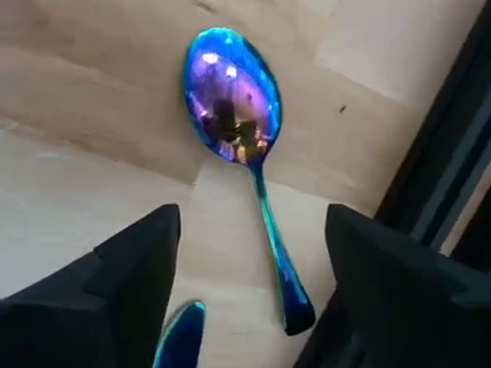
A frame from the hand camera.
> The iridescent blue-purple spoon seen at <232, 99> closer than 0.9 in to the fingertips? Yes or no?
No
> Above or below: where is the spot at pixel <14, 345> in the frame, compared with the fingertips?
Below
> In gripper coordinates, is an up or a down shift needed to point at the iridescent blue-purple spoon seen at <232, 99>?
Up
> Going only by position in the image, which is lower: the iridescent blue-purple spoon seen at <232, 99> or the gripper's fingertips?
The gripper's fingertips
